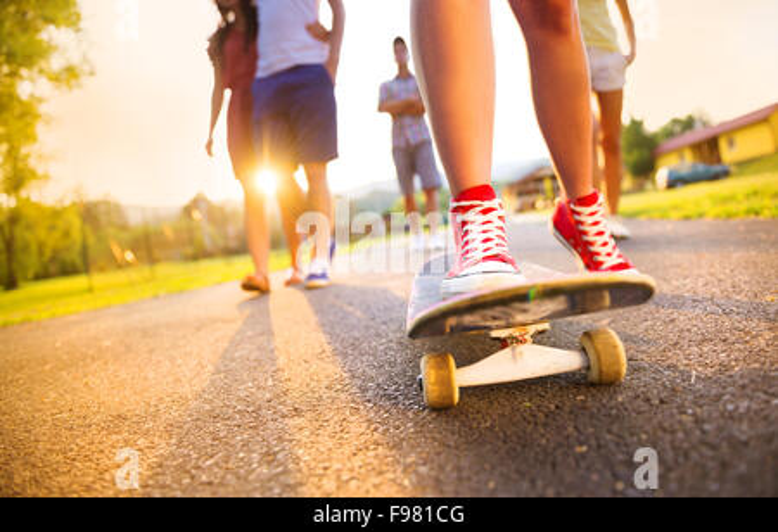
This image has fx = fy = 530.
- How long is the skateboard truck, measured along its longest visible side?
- approx. 19.7cm
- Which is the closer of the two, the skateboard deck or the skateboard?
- the skateboard deck
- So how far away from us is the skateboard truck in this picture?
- approx. 51.4cm
